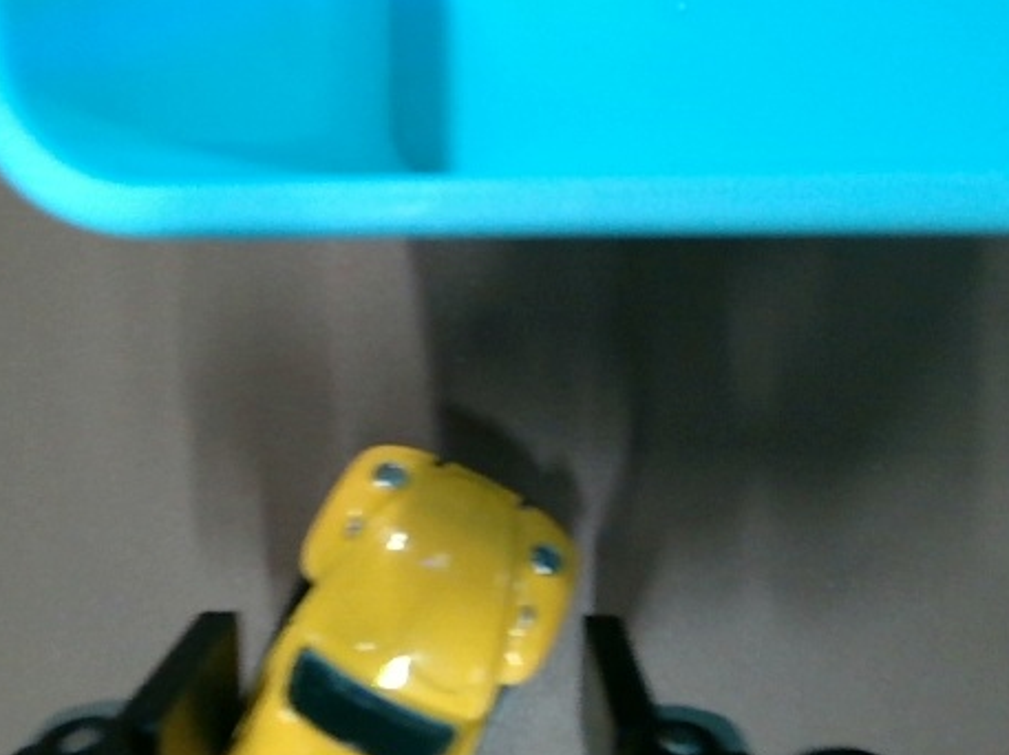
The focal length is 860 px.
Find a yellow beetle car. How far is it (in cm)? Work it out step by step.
Pixel: (436, 603)
Endpoints: (271, 647), (481, 736)
Apparent span = √((481 − 271)² + (736 − 647)²) = 228 px
Real span ≈ 3.8 cm
Distance = focal length × real span / apparent span = 860 × 3.8 / 228 = 14.3 cm
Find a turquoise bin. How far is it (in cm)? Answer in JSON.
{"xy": [226, 20], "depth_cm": 10.7}
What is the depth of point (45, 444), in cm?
18.0
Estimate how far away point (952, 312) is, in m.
0.154
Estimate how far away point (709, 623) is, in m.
0.165
